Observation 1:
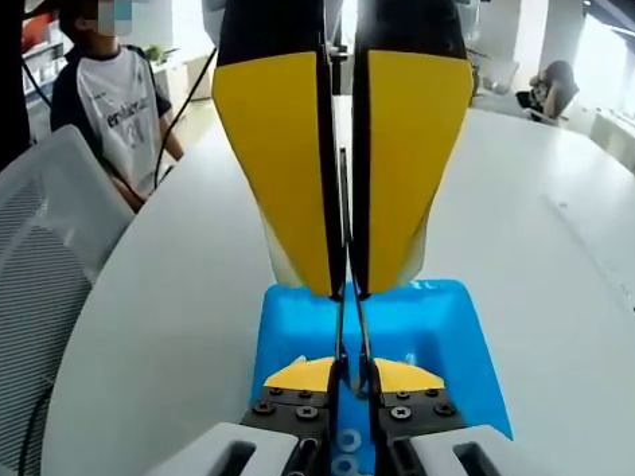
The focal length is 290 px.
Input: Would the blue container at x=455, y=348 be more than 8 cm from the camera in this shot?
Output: Yes.
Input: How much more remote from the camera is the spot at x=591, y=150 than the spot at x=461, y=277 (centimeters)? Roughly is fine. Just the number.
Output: 29
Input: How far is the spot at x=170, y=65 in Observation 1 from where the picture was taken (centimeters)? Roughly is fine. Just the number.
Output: 261
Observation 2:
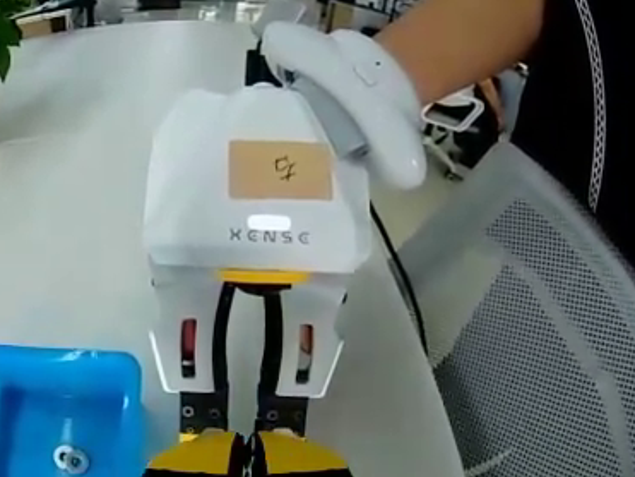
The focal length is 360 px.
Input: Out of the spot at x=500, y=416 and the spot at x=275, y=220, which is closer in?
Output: spot at x=275, y=220
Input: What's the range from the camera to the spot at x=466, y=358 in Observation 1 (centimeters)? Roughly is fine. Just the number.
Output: 14
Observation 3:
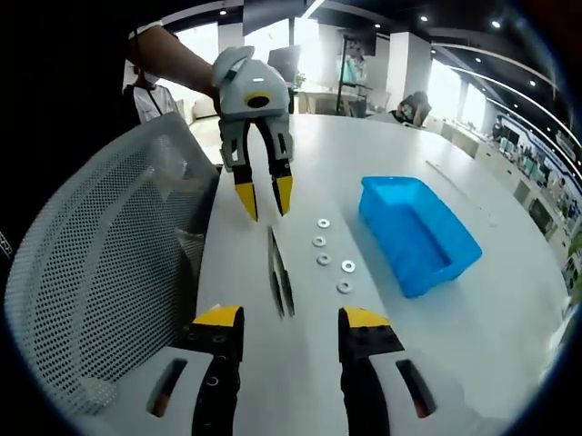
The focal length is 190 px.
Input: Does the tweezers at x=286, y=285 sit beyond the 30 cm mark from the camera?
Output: No.
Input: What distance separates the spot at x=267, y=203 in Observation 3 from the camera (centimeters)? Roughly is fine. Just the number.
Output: 28
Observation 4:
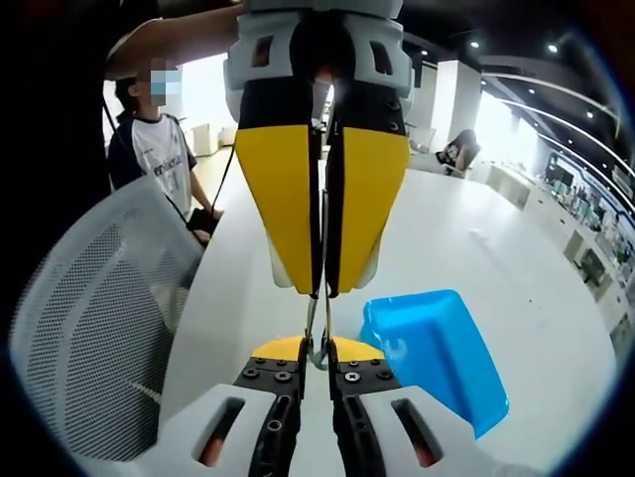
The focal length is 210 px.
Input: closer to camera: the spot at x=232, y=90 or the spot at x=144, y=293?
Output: spot at x=232, y=90
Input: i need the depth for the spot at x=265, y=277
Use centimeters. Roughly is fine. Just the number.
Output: 28
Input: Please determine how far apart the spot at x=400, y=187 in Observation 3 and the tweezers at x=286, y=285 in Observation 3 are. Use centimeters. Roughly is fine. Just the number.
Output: 22
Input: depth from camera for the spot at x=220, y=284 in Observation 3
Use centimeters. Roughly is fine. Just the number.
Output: 18
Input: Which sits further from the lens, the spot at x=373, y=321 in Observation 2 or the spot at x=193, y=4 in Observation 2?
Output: spot at x=193, y=4 in Observation 2
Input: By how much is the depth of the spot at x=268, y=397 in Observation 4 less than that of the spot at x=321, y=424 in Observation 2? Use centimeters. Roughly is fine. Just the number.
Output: 16
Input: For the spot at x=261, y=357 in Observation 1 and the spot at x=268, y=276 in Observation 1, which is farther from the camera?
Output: spot at x=268, y=276 in Observation 1
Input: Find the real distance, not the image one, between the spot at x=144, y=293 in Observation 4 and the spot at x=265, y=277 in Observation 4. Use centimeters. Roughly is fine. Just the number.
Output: 17
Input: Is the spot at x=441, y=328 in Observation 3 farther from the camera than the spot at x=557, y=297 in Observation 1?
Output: No.
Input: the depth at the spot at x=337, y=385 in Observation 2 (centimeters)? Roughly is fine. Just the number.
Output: 24
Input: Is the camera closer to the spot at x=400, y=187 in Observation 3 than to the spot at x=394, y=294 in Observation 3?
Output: No.
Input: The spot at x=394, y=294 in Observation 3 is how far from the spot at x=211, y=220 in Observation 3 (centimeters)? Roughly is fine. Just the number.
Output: 25
